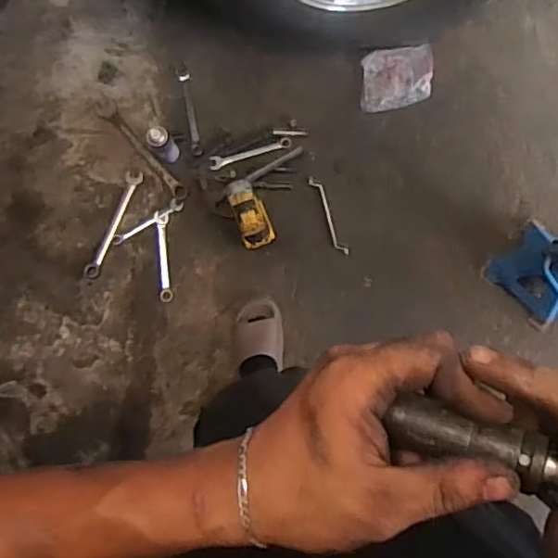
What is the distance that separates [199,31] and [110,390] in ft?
3.115

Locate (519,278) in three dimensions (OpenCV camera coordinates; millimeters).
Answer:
(566, -1, 1383)

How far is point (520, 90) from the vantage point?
1446mm

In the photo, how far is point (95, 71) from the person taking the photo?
1567 mm

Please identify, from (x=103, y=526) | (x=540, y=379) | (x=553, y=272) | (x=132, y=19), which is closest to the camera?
(x=540, y=379)

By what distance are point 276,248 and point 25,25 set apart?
3.066 ft

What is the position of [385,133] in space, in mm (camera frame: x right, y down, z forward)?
(261, -358, 1444)

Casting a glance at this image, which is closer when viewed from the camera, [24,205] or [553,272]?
[553,272]

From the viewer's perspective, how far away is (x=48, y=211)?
1.521 m

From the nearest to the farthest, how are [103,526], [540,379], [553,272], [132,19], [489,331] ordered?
[540,379], [103,526], [553,272], [489,331], [132,19]

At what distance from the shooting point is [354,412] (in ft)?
0.807

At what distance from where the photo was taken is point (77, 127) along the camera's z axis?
1533mm

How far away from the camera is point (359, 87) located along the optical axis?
1465 mm

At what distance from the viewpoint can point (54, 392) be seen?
1.466m

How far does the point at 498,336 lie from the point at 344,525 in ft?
4.128

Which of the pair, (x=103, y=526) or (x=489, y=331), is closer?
(x=103, y=526)

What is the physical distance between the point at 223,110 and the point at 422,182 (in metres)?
0.535

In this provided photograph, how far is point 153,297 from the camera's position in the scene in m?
1.475

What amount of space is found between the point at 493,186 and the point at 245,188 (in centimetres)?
62.3

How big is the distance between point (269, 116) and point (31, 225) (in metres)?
0.672

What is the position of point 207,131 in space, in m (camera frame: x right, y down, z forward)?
(-0.186, -0.382, 1.519)

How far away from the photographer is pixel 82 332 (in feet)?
4.840
